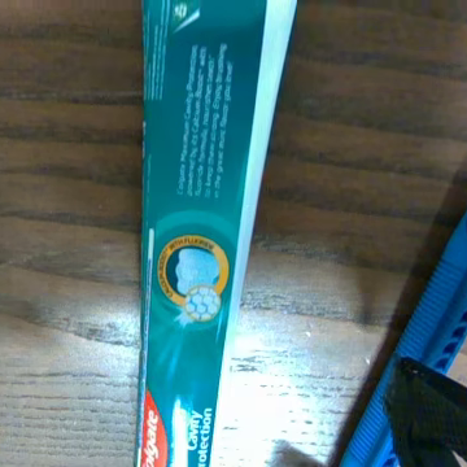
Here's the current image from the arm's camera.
To check whether a tray fits between them, you run a ruler from the blue razor seen at 459,311 toward the teal toothpaste seen at 204,234. Which way in the picture does it point, right or left?
(A) right
(B) left
-> (B)
Which side of the blue razor seen at 459,311, right or left, should a spoon go if it must sit between the blue razor seen at 459,311 and the teal toothpaste seen at 204,234 in the picture?
(A) right
(B) left
-> (B)
Were the photo printed and hung upside down on a wall, which of the blue razor seen at 459,311 or the teal toothpaste seen at 204,234 would be seen nearer the floor?
(A) the blue razor
(B) the teal toothpaste
-> (B)
Reading the photo row by row from the top, which of the blue razor seen at 459,311 or the teal toothpaste seen at 204,234 would you reach first?
(A) the blue razor
(B) the teal toothpaste
-> (B)
